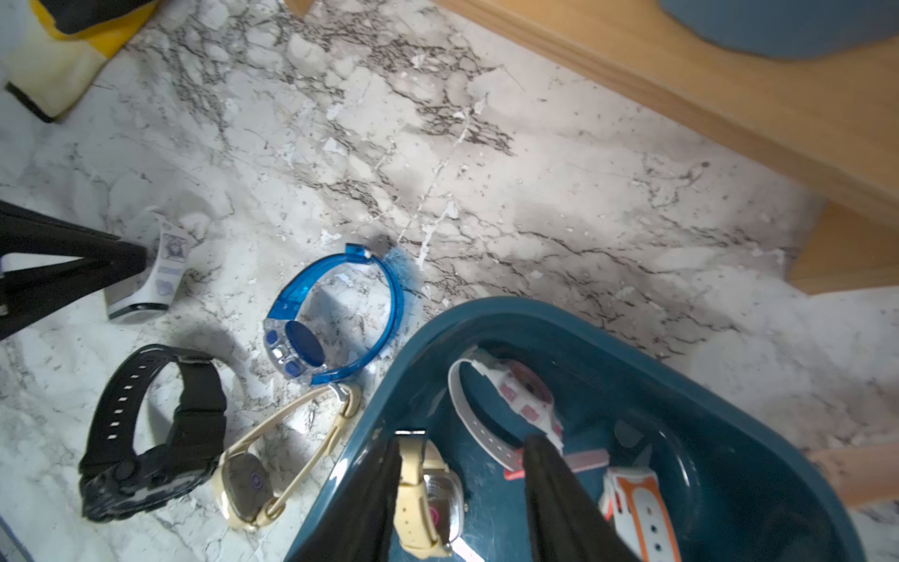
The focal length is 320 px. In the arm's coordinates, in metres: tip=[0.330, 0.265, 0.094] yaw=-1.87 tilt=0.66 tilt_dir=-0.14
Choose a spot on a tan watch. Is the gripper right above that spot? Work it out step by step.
Tan watch: pixel (419, 492)
Going straight down, the gripper lands at: (469, 407)
Error right in the image ≈ -0.018 m
Error up in the image ≈ -0.024 m
Image right, in the arm's axes = (cos(yaw), sin(yaw)) = (cos(-1.87), sin(-1.87)) = (-0.295, -0.956)
Image up, in the arm's axes = (-sin(yaw), cos(yaw)) = (0.956, -0.295)
Move = error right · image right + error up · image up = -0.018 · (-0.295, -0.956) + (-0.024) · (0.956, -0.295) = (-0.018, 0.024) m
Goal = tip + move = (0.330, 0.265) + (-0.018, 0.024) = (0.312, 0.289) m
Distance to move = √((-0.018)² + 0.024²) = 0.030 m
Lined up (within 0.02 m)? 0.030 ≥ 0.02, so no
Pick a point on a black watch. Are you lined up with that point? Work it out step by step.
Black watch: pixel (129, 483)
Going straight down, the gripper lands at: (469, 407)
Error right in the image ≈ -0.162 m
Error up in the image ≈ -0.031 m
Image right, in the arm's axes = (cos(yaw), sin(yaw)) = (cos(-1.87), sin(-1.87)) = (-0.295, -0.956)
Image up, in the arm's axes = (-sin(yaw), cos(yaw)) = (0.956, -0.295)
Move = error right · image right + error up · image up = -0.162 · (-0.295, -0.956) + (-0.031) · (0.956, -0.295) = (0.018, 0.164) m
Goal = tip + move = (0.330, 0.265) + (0.018, 0.164) = (0.348, 0.429) m
Distance to move = √(0.018² + 0.164²) = 0.165 m
Lined up (within 0.02 m)? 0.165 ≥ 0.02, so no
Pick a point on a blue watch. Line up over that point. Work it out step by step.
Blue watch: pixel (295, 350)
Going straight down, the gripper lands at: (469, 407)
Error right in the image ≈ -0.091 m
Error up in the image ≈ 0.027 m
Image right, in the arm's axes = (cos(yaw), sin(yaw)) = (cos(-1.87), sin(-1.87)) = (-0.295, -0.956)
Image up, in the arm's axes = (-sin(yaw), cos(yaw)) = (0.956, -0.295)
Move = error right · image right + error up · image up = -0.091 · (-0.295, -0.956) + 0.027 · (0.956, -0.295) = (0.053, 0.079) m
Goal = tip + move = (0.330, 0.265) + (0.053, 0.079) = (0.383, 0.344) m
Distance to move = √(0.053² + 0.079²) = 0.095 m
Lined up before moving (within 0.02 m)? 0.095 ≥ 0.02, so no
